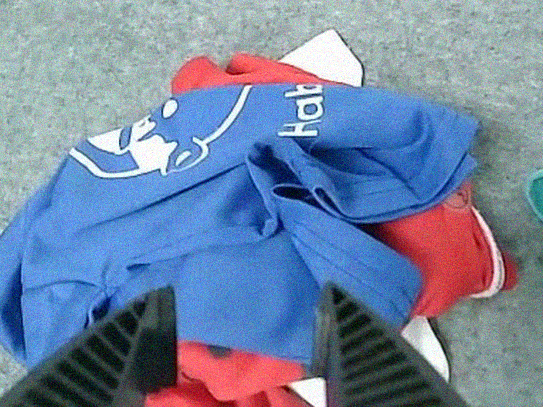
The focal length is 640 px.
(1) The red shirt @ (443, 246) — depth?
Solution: roughly 28.9 cm
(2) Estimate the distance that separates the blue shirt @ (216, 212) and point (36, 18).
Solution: roughly 23.9 cm
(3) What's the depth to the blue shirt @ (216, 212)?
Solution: roughly 30.0 cm
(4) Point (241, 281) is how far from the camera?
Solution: roughly 27.8 cm
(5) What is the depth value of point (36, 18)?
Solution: roughly 43.9 cm
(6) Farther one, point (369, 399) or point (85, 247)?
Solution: point (85, 247)
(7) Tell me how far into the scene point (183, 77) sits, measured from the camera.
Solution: roughly 36.2 cm
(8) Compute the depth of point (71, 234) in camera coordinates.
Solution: roughly 33.7 cm
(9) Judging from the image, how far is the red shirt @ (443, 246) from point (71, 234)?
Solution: roughly 18.8 cm
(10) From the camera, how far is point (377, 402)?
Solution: roughly 9.7 cm
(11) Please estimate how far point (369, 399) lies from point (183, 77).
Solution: roughly 29.0 cm
